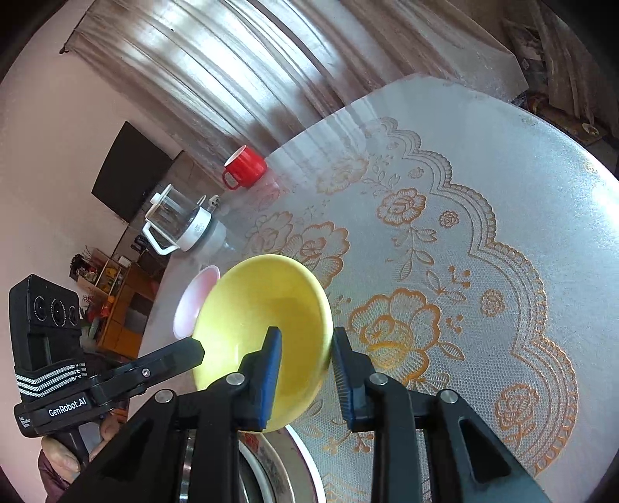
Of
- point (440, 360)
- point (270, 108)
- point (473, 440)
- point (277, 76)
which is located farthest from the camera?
point (270, 108)

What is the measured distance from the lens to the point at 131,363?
0.329ft

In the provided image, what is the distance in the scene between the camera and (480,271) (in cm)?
14.7

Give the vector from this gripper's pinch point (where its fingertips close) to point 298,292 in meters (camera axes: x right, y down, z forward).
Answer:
(-0.004, -0.023, 0.017)

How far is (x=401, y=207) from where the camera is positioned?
231 mm

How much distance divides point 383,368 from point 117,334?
284.8cm

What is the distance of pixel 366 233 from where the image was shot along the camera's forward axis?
24.4 centimetres

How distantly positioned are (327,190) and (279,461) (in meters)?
0.330

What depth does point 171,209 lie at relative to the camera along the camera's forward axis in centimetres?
53.3

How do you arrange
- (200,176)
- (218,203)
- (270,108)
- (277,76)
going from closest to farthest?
1. (218,203)
2. (277,76)
3. (270,108)
4. (200,176)

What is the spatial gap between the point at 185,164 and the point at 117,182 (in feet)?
2.589

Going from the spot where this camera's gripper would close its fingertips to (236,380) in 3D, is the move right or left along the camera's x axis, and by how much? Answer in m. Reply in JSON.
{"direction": "left", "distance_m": 0.025}

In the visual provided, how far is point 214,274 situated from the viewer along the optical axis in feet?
1.010

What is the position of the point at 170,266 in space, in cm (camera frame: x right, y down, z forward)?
(-42.8, -1.3, 68.0)

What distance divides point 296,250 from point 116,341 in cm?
270.9

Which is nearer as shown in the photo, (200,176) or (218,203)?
(218,203)

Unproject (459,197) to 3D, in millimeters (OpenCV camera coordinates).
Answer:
(153, -71, 189)

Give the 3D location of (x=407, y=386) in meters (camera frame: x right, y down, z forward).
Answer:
(0.072, 0.081, 0.141)

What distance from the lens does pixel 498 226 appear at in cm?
15.0

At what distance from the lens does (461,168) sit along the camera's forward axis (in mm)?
202

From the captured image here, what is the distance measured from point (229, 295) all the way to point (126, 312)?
288.1 centimetres

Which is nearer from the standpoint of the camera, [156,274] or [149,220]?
[149,220]

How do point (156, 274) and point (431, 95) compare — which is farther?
point (156, 274)

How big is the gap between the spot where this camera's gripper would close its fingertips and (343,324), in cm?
8.3

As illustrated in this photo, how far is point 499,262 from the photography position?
138 mm

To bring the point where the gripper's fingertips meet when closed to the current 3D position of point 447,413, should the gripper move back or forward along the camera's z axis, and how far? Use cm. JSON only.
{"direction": "back", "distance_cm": 7.4}

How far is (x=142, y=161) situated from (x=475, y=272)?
2258 mm
